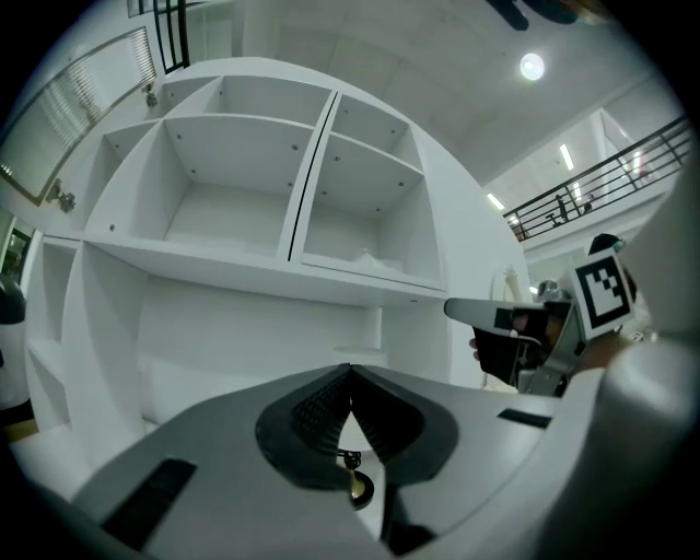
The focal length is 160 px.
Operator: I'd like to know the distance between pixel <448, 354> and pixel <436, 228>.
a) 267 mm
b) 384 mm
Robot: a) 267 mm
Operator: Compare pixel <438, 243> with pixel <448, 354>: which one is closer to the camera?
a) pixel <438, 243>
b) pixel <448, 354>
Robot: b) pixel <448, 354>
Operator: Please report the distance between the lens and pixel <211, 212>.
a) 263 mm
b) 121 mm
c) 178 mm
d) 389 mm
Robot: d) 389 mm
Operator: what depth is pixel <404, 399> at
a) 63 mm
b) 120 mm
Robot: a) 63 mm
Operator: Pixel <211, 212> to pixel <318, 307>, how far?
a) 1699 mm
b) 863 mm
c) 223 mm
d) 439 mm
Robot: d) 439 mm
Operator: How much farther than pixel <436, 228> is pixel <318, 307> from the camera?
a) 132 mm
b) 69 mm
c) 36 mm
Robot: a) 132 mm
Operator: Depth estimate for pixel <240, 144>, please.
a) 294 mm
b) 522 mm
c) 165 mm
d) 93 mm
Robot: a) 294 mm
